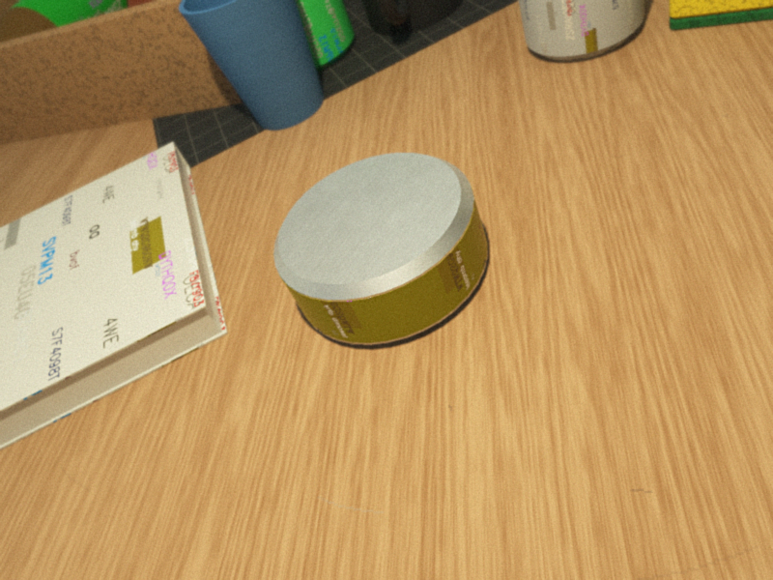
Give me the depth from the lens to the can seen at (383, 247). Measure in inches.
Approximately 9.0 in
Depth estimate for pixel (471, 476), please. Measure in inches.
Approximately 7.7 in
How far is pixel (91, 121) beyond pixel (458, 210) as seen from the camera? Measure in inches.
Approximately 10.3 in
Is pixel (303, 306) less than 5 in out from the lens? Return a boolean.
False
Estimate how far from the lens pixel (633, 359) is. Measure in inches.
Approximately 8.1 in
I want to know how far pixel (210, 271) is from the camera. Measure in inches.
Approximately 12.3 in
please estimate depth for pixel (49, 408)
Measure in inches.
Approximately 10.7 in
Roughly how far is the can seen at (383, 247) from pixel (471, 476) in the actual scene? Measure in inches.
Approximately 3.4 in
